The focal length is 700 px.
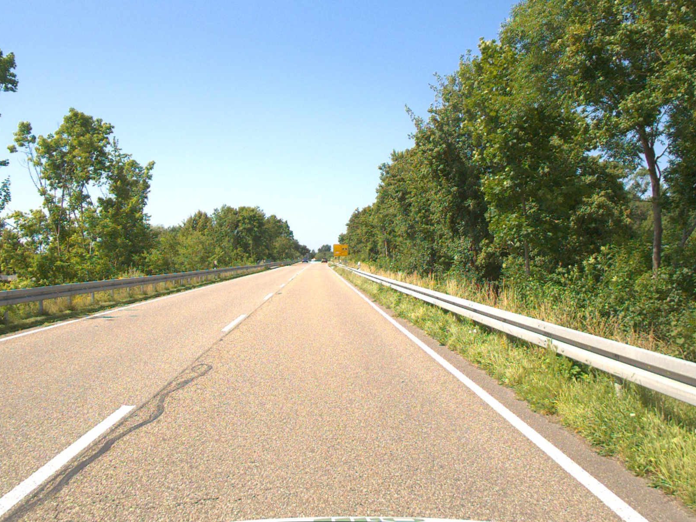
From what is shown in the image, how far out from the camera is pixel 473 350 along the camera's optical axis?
1081cm

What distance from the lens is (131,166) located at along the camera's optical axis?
181ft

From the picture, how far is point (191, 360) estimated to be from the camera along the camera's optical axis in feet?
34.2

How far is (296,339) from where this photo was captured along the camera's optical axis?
527 inches

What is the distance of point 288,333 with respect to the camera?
562 inches

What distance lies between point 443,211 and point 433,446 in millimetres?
27381

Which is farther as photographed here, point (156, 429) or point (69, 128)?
point (69, 128)

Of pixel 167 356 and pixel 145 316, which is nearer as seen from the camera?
pixel 167 356

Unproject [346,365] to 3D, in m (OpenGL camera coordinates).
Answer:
(-0.02, -1.44, -10.23)

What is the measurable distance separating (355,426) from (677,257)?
13811 millimetres

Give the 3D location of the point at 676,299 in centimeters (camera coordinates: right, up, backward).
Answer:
(703, -80, -1523)

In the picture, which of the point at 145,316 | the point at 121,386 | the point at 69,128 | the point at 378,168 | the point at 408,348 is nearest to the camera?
the point at 121,386

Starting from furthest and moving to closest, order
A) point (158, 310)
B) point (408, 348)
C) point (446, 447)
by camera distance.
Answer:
point (158, 310) → point (408, 348) → point (446, 447)

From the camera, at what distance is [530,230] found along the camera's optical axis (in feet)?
69.5

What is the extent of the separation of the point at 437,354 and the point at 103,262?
1449 inches

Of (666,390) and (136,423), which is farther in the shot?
(136,423)

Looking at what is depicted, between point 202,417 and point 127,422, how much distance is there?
70 centimetres

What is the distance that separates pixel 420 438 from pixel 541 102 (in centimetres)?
1488

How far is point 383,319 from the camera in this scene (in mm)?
17964

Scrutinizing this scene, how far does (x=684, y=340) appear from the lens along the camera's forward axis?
9.88 meters

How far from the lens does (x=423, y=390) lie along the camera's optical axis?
27.5 ft

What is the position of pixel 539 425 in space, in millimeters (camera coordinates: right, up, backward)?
(1783, -1459, -6594)

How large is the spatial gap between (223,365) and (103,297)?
14.2m
